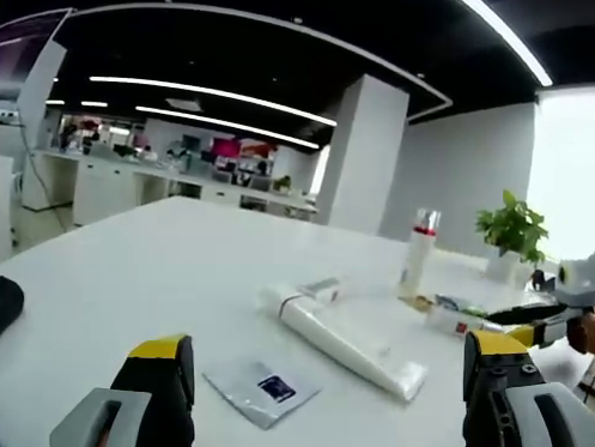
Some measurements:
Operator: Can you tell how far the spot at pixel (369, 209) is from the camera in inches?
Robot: It's roughly 124.1 inches from the lens.
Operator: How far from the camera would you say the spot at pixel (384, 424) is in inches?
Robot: Its depth is about 4.8 inches.
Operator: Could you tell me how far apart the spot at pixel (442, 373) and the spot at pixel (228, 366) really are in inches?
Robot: That's roughly 7.8 inches.
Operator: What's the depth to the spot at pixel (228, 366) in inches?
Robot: That's 6.3 inches.
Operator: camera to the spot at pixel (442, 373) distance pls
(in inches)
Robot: Roughly 7.4 inches from the viewpoint.
